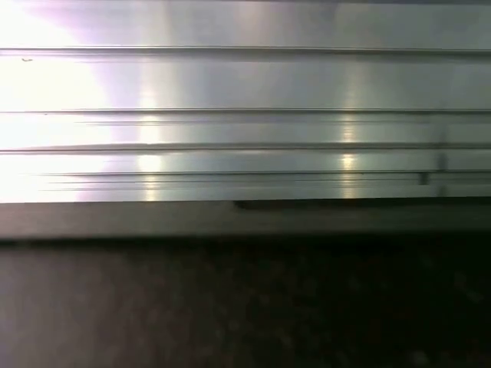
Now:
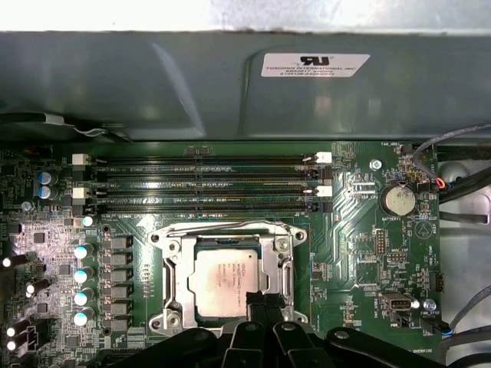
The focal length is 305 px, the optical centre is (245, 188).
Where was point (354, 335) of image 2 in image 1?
on the gripper
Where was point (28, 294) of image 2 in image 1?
out of view
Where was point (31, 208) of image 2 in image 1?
out of view
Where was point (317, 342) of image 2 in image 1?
on the gripper
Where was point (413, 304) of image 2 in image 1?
out of view
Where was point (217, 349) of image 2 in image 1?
out of view
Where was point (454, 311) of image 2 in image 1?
out of view
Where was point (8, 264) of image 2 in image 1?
out of view
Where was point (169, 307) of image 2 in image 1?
out of view
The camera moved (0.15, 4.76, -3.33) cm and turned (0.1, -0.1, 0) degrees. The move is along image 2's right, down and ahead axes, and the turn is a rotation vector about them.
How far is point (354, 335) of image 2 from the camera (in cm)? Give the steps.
Same point in image 1: it moves with the camera, so can't triangulate
Estimated depth: about 10.5 cm
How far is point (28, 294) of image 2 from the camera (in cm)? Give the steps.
Same point in image 1: out of view, so can't triangulate
Estimated depth: about 18.9 cm
